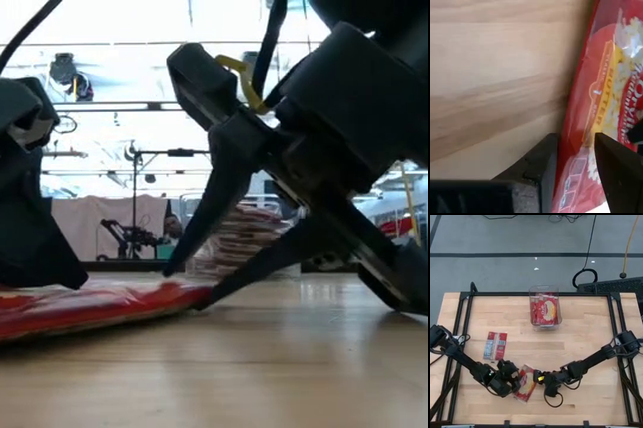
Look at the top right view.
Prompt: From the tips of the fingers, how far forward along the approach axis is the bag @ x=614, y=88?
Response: It's 0.02 metres.

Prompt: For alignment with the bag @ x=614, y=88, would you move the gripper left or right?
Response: Right for the bag @ x=614, y=88.

